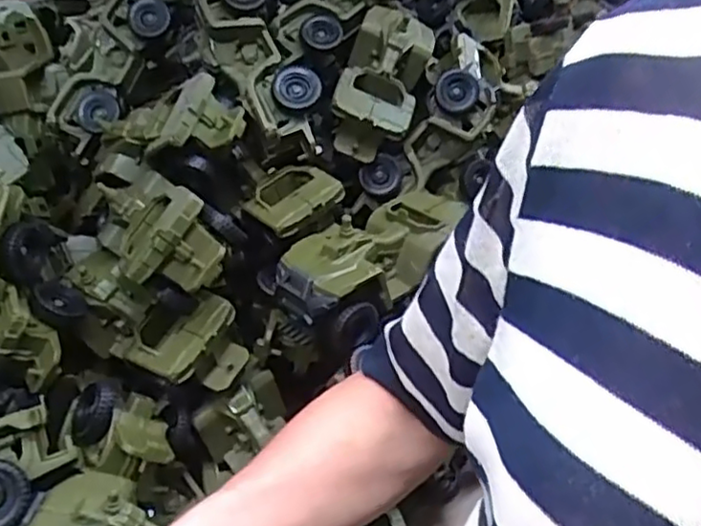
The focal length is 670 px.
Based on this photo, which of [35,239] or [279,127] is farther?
[279,127]

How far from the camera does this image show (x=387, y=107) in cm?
63.8

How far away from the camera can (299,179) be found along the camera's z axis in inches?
24.17

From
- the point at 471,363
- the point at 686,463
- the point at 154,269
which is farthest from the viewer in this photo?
the point at 154,269

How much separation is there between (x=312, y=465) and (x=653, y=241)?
0.23m

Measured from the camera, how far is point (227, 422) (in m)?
0.56

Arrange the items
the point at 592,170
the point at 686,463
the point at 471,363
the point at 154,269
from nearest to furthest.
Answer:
the point at 686,463
the point at 592,170
the point at 471,363
the point at 154,269

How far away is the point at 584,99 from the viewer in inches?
9.63

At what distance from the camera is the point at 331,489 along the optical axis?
1.202ft

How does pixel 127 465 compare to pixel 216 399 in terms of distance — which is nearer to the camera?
pixel 127 465

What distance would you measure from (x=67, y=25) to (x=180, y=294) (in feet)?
1.68

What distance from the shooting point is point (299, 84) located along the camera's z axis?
594mm

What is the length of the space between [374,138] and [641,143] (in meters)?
0.43

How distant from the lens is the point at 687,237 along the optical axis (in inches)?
7.86

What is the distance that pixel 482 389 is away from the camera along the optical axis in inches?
11.24

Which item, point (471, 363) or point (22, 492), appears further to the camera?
point (22, 492)

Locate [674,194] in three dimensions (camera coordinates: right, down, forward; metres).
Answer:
(0.099, -0.021, 0.206)

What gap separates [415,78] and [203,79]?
0.802ft

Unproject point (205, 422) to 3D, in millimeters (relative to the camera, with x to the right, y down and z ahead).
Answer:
(-119, 131, 551)

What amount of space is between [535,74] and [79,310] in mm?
581

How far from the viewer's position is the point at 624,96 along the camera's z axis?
0.23 m

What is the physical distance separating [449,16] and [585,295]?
598 mm

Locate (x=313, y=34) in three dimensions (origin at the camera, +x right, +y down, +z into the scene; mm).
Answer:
(-38, -233, 683)
